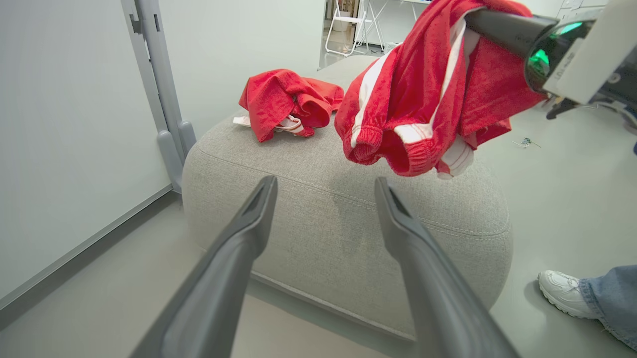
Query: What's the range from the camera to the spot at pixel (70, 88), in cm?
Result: About 42 cm.
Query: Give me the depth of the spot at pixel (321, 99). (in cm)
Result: I'd say 39 cm.
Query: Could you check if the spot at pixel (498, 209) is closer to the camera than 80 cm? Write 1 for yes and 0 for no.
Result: 1
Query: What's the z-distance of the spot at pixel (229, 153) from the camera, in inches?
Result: Estimated at 16 in.
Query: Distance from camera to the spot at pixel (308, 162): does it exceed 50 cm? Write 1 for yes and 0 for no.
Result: 0
